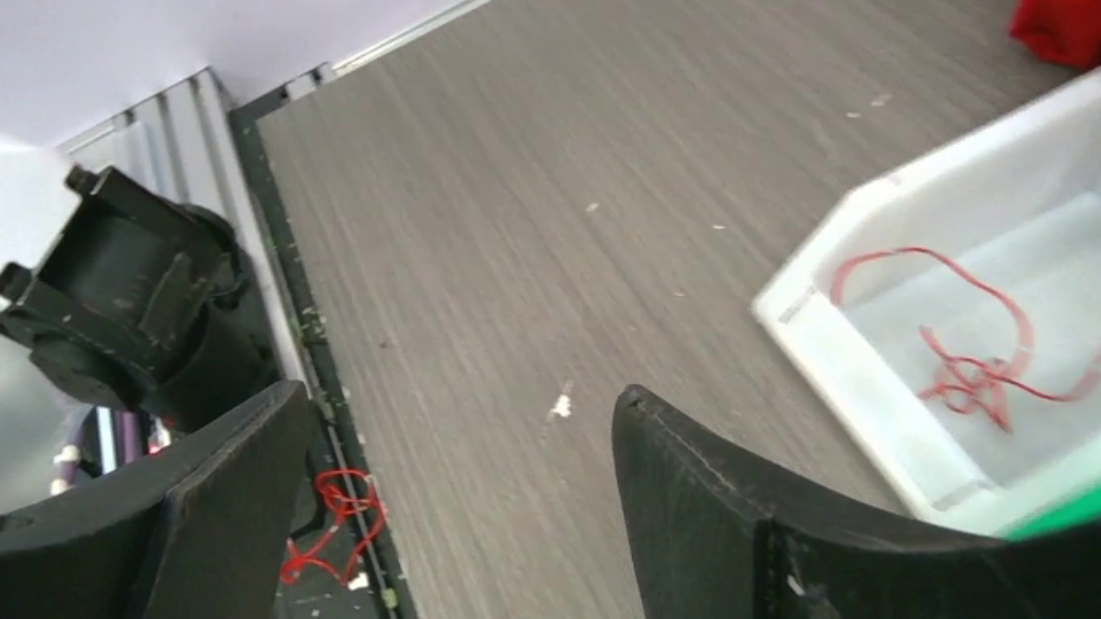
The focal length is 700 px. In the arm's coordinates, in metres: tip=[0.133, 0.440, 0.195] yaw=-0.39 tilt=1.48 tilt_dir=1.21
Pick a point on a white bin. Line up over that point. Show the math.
White bin: pixel (1029, 200)
Spot straight below the gripper: (574, 592)
Offset right in the image ≈ 0.219 m
Offset up in the image ≈ 0.142 m
Image right, in the arm's axes = (cos(yaw), sin(yaw)) = (cos(-0.39), sin(-0.39)) = (0.925, -0.380)
Image up, in the arm's axes = (-sin(yaw), cos(yaw)) = (0.380, 0.925)
Move = offset right × image right + offset up × image up = 0.219 × (0.925, -0.380) + 0.142 × (0.380, 0.925) = (0.257, 0.048) m
New position = tip + move = (0.133, 0.440) + (0.257, 0.048) = (0.390, 0.488) m
Distance to move = √(0.257² + 0.048²) = 0.261 m
Lined up before moving (within 0.02 m)? 0.261 ≥ 0.02, so no
